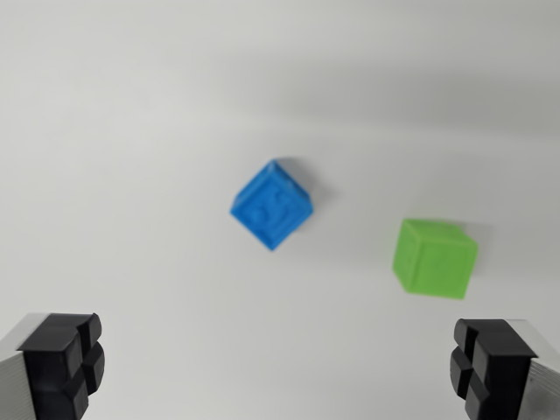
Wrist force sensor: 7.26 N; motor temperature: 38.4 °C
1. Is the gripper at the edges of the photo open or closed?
Open
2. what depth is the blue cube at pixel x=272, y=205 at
39.0 cm.
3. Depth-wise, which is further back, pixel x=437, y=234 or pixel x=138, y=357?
Pixel x=138, y=357.
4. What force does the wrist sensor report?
The wrist sensor reports a force of 7.26 N.
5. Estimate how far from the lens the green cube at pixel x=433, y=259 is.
40.1 cm.
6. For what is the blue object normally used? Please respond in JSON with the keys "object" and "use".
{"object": "blue toy block", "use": "stacking and play"}
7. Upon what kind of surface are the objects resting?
A plain, pale, flat surface
